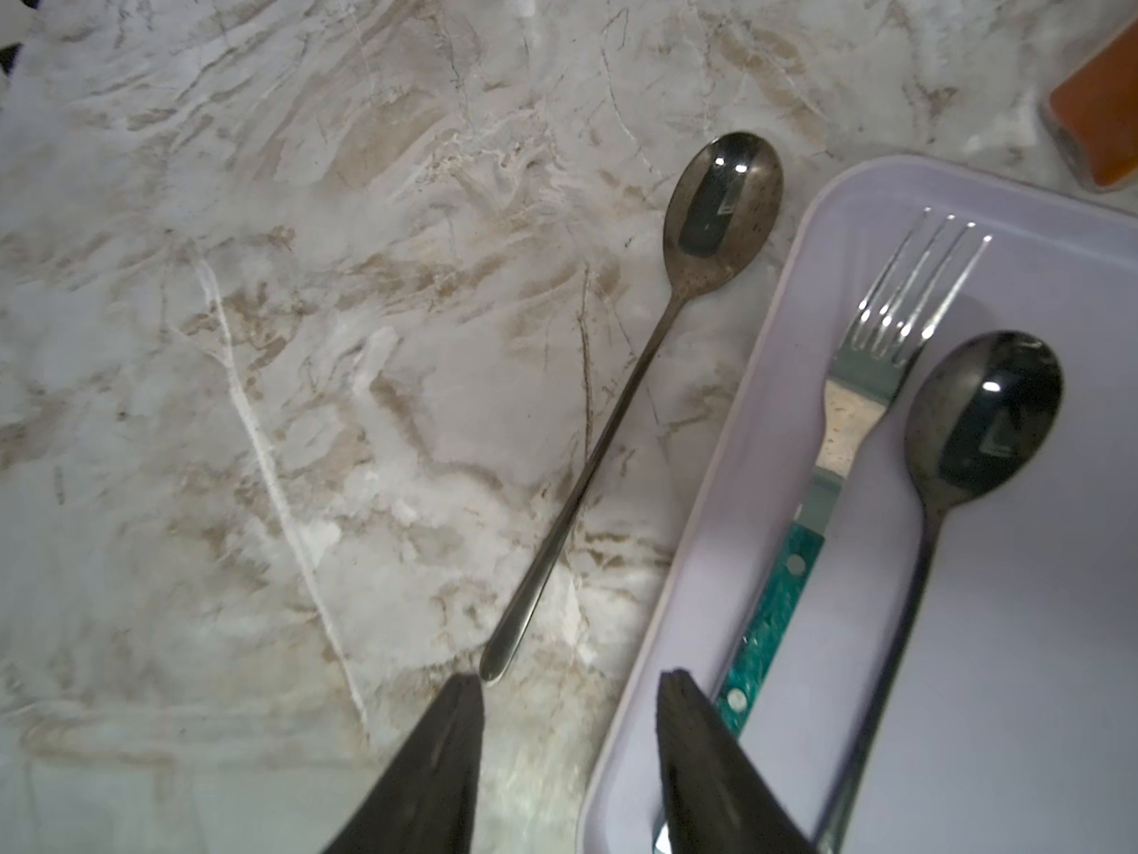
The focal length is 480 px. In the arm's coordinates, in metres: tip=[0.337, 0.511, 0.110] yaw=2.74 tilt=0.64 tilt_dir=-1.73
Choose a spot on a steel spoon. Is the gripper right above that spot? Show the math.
Steel spoon: at (722, 211)
Where the gripper would land: (614, 610)
Error right in the picture ≈ 0.041 m
Error up in the picture ≈ 0.133 m
Picture right, in the arm's axes = (cos(yaw), sin(yaw)) = (cos(2.74), sin(2.74)) = (-0.920, 0.391)
Picture up, in the arm's axes = (-sin(yaw), cos(yaw)) = (-0.391, -0.920)
Move = error right × picture right + error up × picture up = 0.041 × (-0.920, 0.391) + 0.133 × (-0.391, -0.920) = (-0.090, -0.106) m
New position = tip + move = (0.337, 0.511) + (-0.090, -0.106) = (0.247, 0.405) m
Length of the move = √((-0.090)² + (-0.106)²) = 0.139 m
Lined up (within 0.02 m)? 0.139 ≥ 0.02, so no
